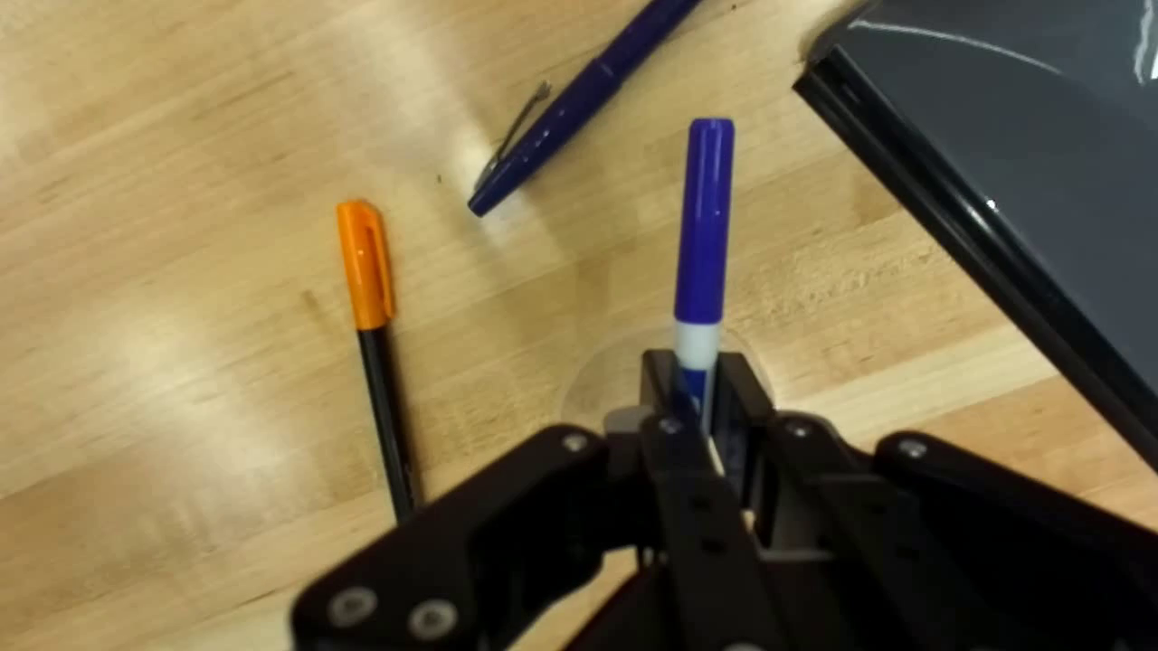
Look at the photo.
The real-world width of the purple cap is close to 1.0 cm.
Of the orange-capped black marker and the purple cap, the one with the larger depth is the orange-capped black marker.
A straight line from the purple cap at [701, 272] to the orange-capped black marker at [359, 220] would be 11.4 cm long.
